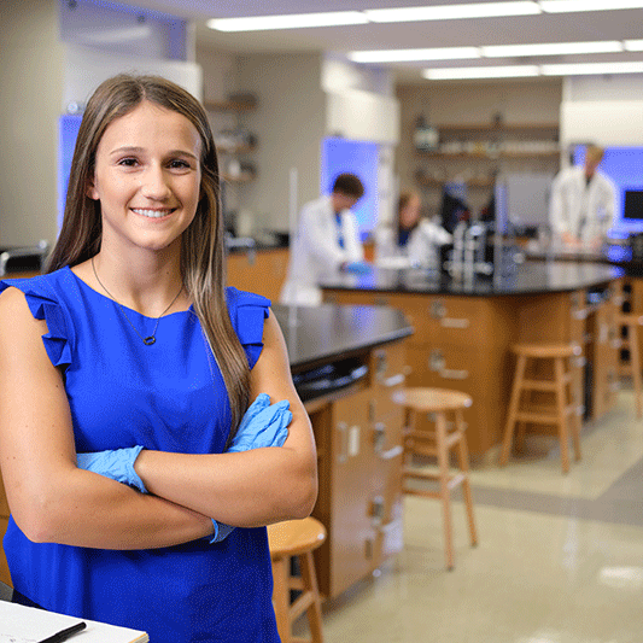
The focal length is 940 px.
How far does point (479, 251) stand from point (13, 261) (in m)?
2.98

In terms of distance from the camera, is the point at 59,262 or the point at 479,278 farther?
the point at 479,278

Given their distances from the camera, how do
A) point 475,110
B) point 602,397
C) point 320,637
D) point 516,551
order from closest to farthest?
point 320,637 < point 516,551 < point 602,397 < point 475,110

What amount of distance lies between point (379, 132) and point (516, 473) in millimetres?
5931

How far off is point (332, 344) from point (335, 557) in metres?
0.74

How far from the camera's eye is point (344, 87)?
973cm

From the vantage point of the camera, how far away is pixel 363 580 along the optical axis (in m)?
3.66

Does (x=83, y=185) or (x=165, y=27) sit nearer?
(x=83, y=185)

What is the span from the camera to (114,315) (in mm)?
1335

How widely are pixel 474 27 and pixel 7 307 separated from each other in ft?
22.0

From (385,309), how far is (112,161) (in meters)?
3.02

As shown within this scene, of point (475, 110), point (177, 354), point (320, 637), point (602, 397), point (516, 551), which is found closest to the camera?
point (177, 354)

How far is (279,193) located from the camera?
375 inches

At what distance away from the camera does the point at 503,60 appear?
30.5ft

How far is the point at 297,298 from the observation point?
5.86 m

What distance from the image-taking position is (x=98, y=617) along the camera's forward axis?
1300mm

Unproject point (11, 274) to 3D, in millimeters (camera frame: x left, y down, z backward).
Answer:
(1813, -275, -5493)

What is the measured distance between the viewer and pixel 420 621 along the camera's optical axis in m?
3.29

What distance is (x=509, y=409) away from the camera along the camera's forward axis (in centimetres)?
546

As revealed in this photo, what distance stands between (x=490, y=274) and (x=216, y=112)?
185 inches

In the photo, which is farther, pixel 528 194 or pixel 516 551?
pixel 528 194

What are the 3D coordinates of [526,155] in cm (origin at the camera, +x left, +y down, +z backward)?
(-252, -205, -1160)

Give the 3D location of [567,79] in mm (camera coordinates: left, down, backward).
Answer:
(-2904, -2861, -11154)
